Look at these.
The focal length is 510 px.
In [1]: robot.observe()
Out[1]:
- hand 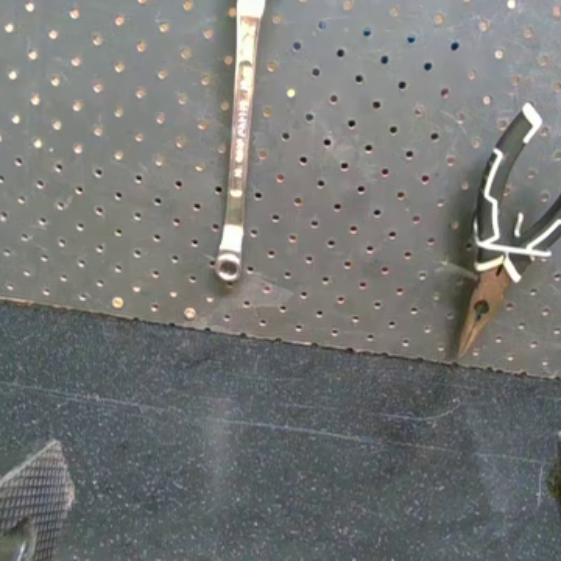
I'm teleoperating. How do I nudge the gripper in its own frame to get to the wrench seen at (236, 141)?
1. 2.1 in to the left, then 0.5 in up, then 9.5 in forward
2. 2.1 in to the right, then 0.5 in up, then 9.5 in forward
1. 2.1 in to the left, then 0.5 in up, then 9.5 in forward

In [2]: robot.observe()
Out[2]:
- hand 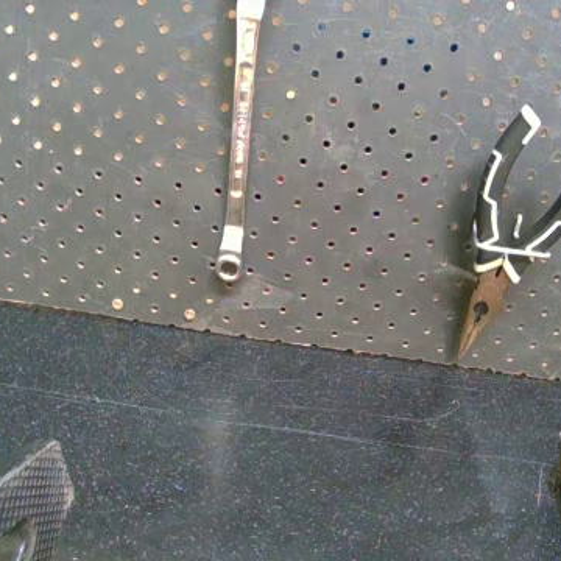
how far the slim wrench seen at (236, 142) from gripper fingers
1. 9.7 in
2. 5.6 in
1. 9.7 in

